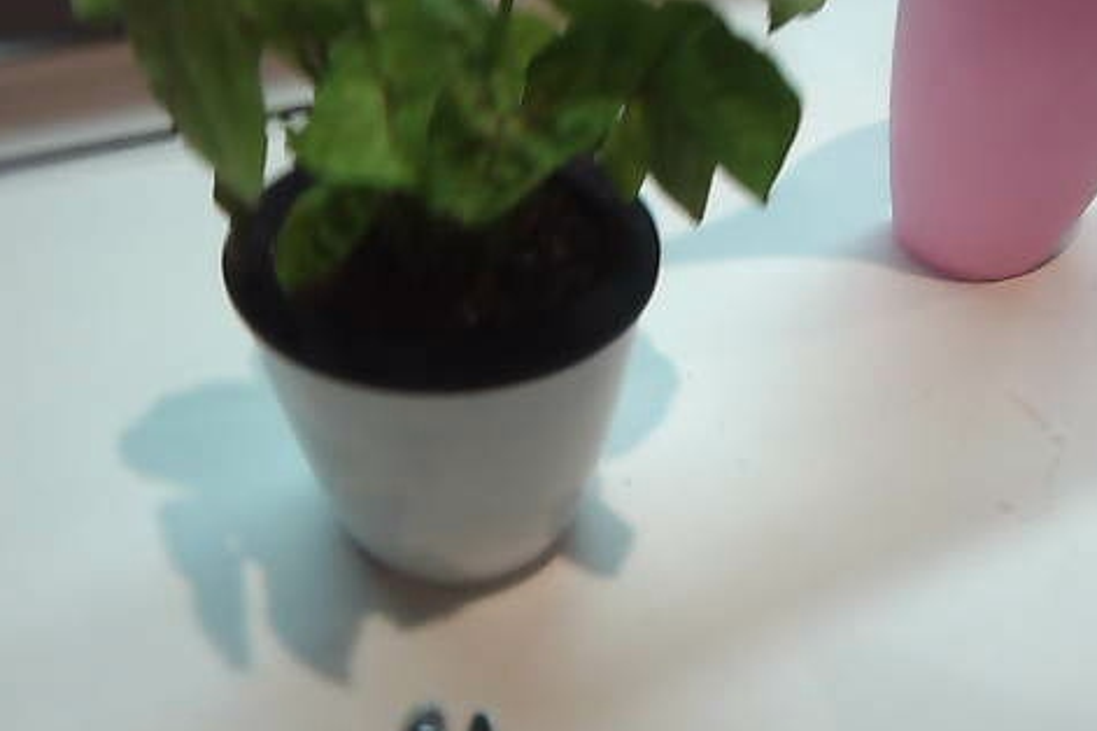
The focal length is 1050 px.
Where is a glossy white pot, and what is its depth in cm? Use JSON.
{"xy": [453, 450], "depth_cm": 30.2}
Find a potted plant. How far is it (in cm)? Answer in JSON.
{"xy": [441, 280], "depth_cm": 32.3}
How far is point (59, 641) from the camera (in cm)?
36.2
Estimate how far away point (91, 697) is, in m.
0.347
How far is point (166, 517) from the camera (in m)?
0.403
